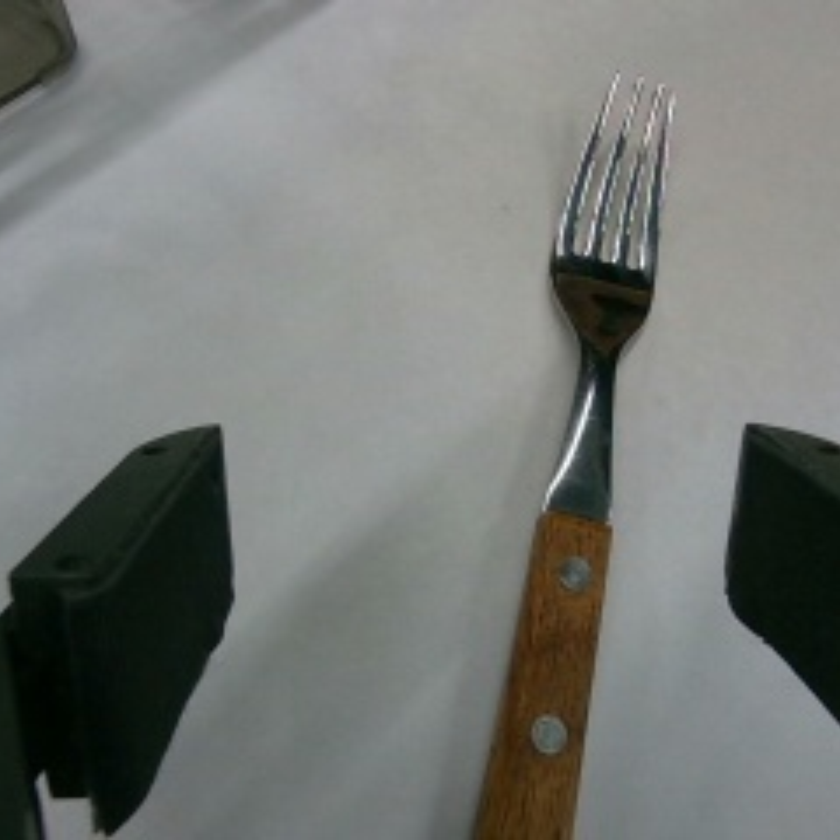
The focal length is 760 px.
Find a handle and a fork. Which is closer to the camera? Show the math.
Handle: at (530, 785), depth ≈ 11.9 cm
Fork: at (603, 264), depth ≈ 17.0 cm
Compare the depths: 11.9 < 17.0
Answer: handle
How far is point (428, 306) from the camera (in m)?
0.163
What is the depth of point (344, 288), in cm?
16.2
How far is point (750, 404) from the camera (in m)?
0.163
